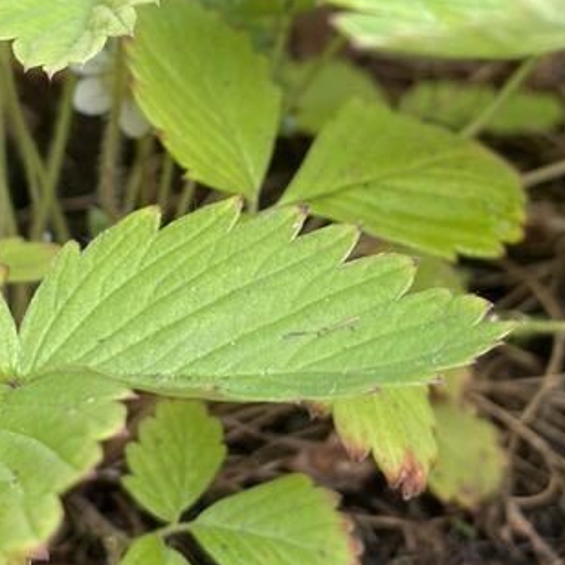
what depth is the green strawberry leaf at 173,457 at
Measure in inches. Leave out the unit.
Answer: 9.4
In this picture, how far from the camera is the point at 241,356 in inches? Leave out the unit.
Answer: 8.0
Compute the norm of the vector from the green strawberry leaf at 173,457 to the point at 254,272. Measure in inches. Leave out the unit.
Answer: 1.5
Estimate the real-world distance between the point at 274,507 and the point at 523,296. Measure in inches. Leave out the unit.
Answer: 3.4
